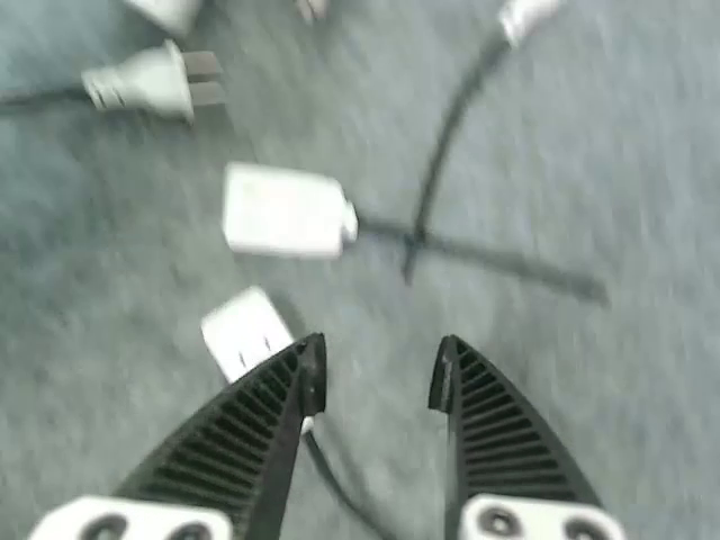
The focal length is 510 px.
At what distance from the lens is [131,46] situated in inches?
8.62

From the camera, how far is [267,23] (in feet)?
0.760

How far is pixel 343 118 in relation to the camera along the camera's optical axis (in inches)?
9.41

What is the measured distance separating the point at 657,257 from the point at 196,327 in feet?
0.786

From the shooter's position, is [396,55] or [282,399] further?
[396,55]

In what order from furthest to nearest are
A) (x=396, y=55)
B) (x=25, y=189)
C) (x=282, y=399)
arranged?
1. (x=396, y=55)
2. (x=25, y=189)
3. (x=282, y=399)

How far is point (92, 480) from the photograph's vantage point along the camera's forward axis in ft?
0.710

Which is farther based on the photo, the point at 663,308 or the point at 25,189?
the point at 663,308

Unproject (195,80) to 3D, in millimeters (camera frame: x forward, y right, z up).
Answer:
(225, -77, 84)

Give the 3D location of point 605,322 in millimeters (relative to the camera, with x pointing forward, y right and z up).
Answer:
(268, 124, -27)

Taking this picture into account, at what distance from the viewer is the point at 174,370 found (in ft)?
0.731

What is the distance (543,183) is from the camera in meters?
0.261

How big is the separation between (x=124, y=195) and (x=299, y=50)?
0.334 ft

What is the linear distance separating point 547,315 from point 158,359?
0.616 ft

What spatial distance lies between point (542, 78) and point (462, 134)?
0.178 feet

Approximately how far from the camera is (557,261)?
0.262 meters

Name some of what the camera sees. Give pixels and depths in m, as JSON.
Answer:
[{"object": "socket", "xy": [249, 332], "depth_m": 0.210}]

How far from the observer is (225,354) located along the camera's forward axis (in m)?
0.208
